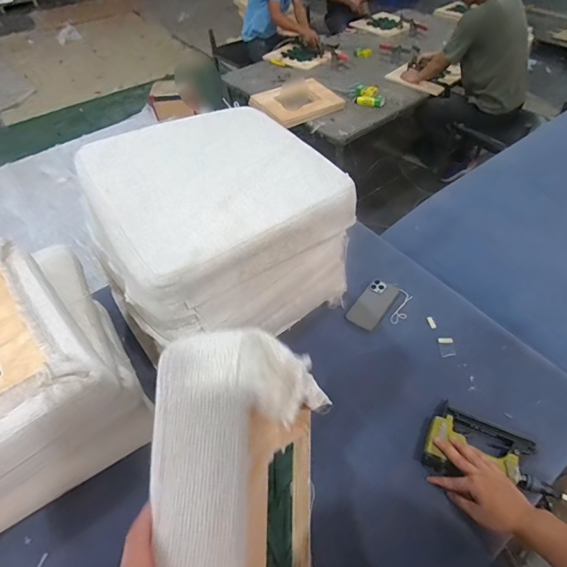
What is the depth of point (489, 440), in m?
0.715
